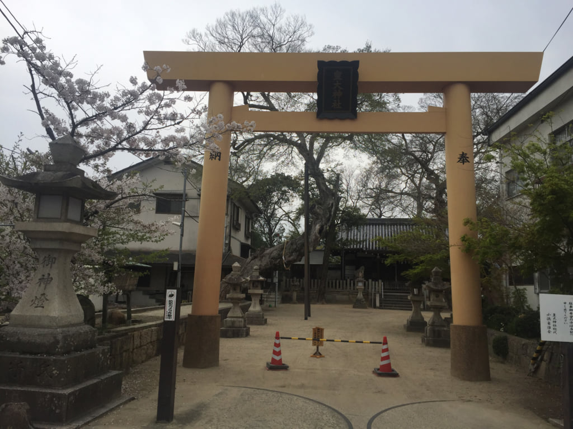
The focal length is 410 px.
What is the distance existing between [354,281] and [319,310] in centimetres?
694

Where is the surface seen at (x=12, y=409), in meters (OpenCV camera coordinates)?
(-2.72, 1.93, 4.09)

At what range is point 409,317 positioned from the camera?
15.3m

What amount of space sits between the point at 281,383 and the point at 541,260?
4510 mm

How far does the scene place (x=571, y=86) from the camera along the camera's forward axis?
10922mm

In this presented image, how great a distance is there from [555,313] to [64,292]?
586cm

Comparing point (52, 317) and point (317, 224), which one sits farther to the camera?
point (317, 224)

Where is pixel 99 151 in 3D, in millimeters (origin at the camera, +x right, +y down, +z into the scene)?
(-2819, -952, 6203)

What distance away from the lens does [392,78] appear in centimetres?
818

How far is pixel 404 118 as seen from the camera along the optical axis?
8.29m

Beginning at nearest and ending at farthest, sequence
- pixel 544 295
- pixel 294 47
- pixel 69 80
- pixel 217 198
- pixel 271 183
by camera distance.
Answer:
pixel 544 295 < pixel 69 80 < pixel 217 198 < pixel 294 47 < pixel 271 183

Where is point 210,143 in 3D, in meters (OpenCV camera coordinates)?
(-1.22, -1.15, 6.64)

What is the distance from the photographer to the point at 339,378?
7.65 metres

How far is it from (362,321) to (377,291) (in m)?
9.15

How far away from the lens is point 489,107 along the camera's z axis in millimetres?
21531

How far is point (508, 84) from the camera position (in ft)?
26.6

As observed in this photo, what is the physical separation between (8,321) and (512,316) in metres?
11.7

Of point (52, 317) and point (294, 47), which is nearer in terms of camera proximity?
point (52, 317)

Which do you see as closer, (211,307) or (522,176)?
(522,176)

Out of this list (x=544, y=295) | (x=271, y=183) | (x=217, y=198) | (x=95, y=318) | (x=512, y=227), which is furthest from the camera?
(x=271, y=183)

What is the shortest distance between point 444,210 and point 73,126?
40.9ft

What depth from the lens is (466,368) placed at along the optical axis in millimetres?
7445

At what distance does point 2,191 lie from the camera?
608cm
